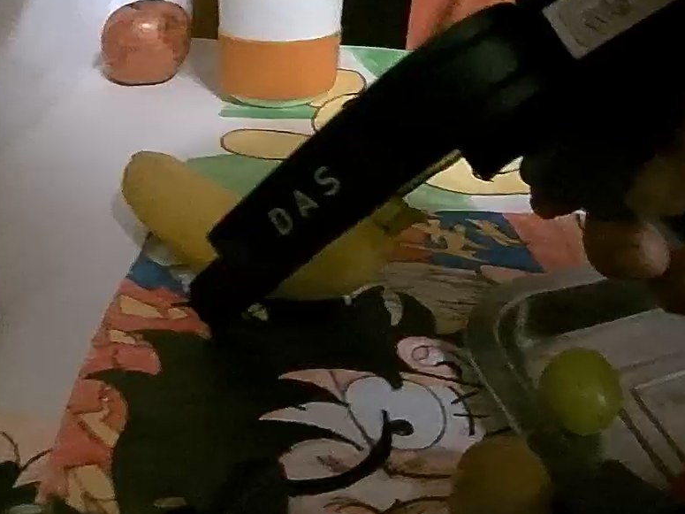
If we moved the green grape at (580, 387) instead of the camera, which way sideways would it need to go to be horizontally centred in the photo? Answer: Left
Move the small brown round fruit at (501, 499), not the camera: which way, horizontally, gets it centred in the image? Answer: Left
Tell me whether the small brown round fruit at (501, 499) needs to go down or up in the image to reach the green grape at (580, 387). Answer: Up
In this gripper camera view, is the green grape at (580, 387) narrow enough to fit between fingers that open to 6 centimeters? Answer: Yes
